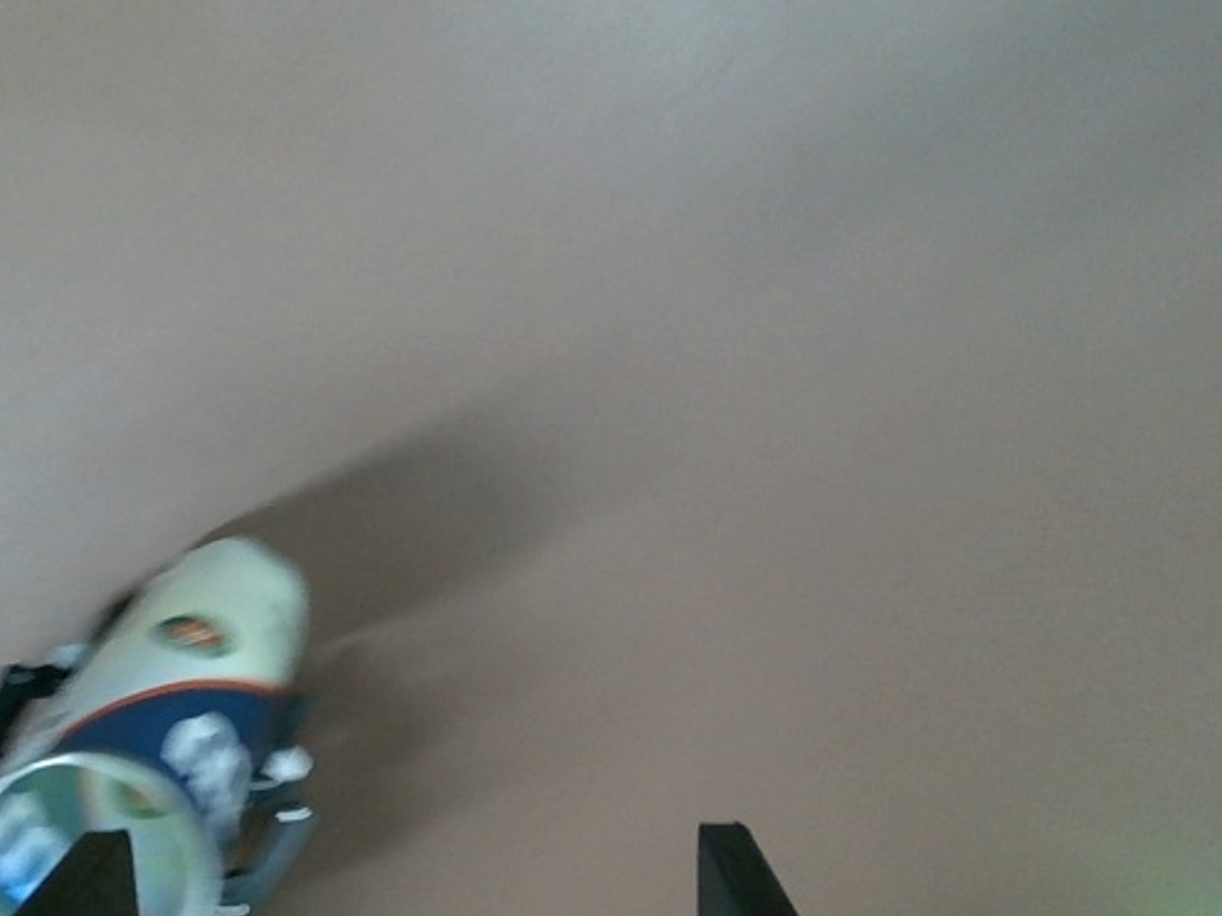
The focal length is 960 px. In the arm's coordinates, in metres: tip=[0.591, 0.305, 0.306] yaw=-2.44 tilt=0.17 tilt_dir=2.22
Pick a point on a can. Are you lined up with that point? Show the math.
Can: at (156, 729)
Going straight down, the gripper lands at: (457, 439)
Gap right in the picture ≈ -0.095 m
Gap up in the picture ≈ -0.055 m
Picture right, in the arm's axes = (cos(yaw), sin(yaw)) = (cos(-2.44), sin(-2.44)) = (-0.764, -0.645)
Picture up, in the arm's axes = (-sin(yaw), cos(yaw)) = (0.645, -0.764)
Move = gap right × picture right + gap up × picture up = -0.095 × (-0.764, -0.645) + (-0.055) × (0.645, -0.764) = (0.037, 0.103) m
New position = tip + move = (0.591, 0.305) + (0.037, 0.103) = (0.628, 0.408) m
Length of the move = √(0.037² + 0.103²) = 0.109 m
Lined up (within 0.02 m)? 0.109 ≥ 0.02, so no
